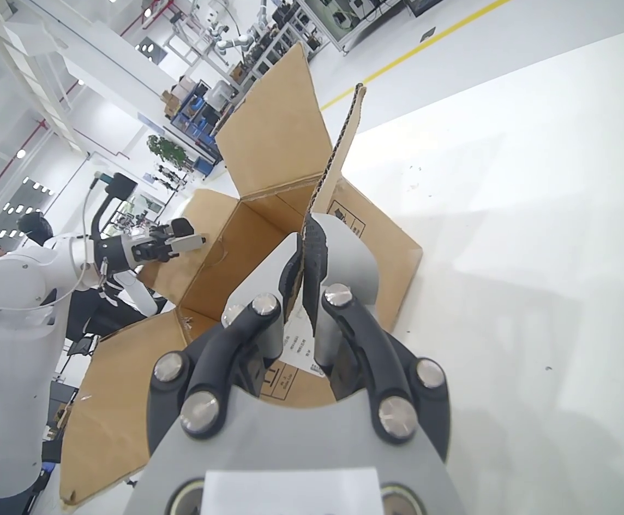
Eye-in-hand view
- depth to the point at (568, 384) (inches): 7
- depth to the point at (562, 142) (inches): 10
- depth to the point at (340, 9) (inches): 108
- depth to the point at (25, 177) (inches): 227
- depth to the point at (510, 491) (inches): 7
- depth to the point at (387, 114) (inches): 70
